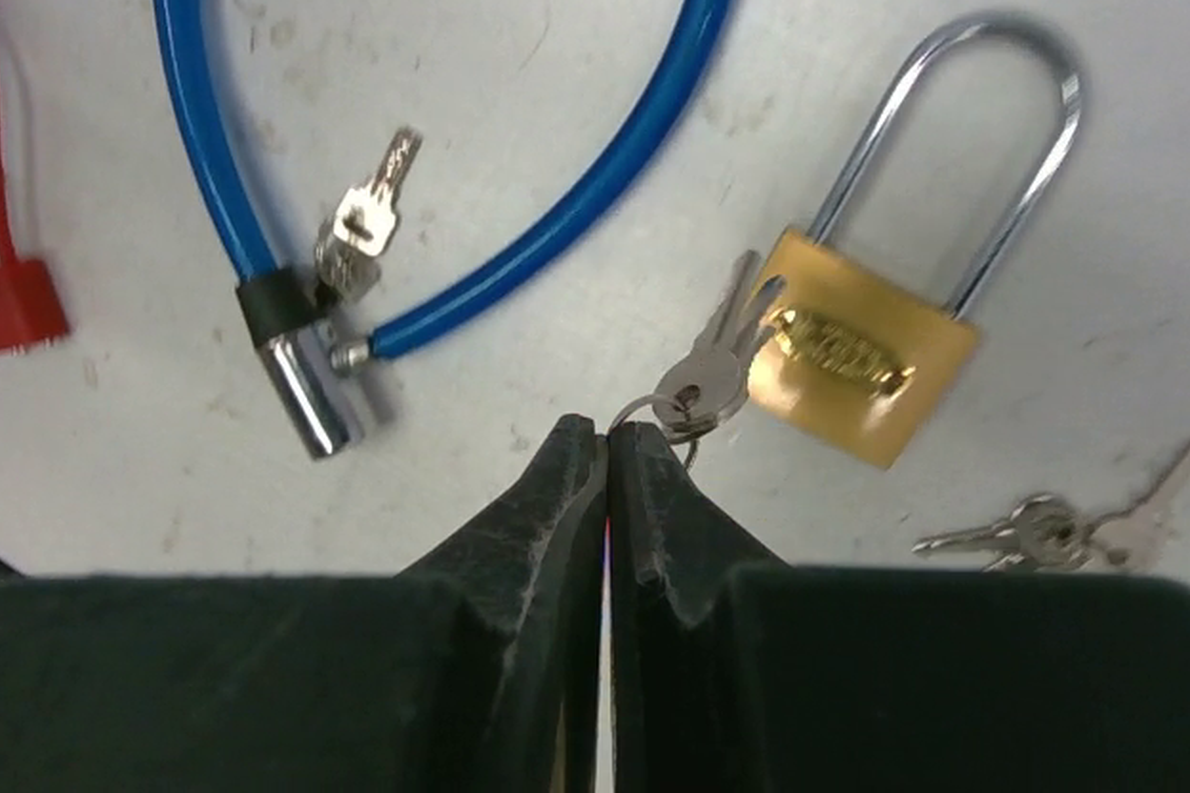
Prompt: If this photo were mirrored by mistake, on which side of the thin silver key at (1131, 530) would the long-shackled brass padlock appear, right or left?
Response: right

Prompt: If someone looks at this photo as it is, which side, left or right, should they search for the long-shackled brass padlock?
Response: right

Prompt: Reading the image line by line, starting at the top like a page of text, which of the thin silver key at (1131, 530) or the long-shackled brass padlock comes later?
Response: the thin silver key

Prompt: Of the right or left border of the picture, which does the thin silver key at (1131, 530) sit away from?
Response: left

Prompt: Trimming the picture strip by strip from its bottom, does the long-shackled brass padlock survive longer than the thin silver key at (1131, 530)?
Response: yes

